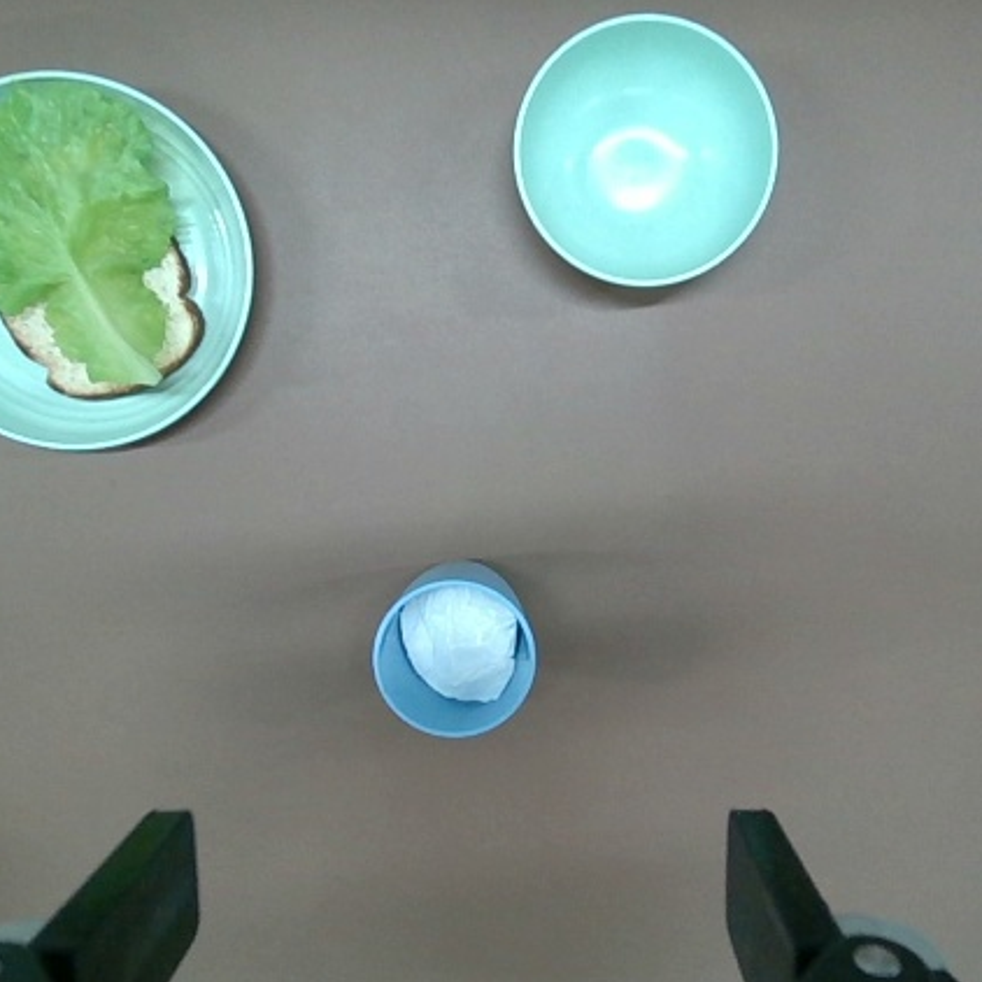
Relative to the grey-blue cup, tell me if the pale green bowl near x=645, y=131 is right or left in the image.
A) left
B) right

B

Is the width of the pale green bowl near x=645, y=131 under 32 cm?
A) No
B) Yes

B

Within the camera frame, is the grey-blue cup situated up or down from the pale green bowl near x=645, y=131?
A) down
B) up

A

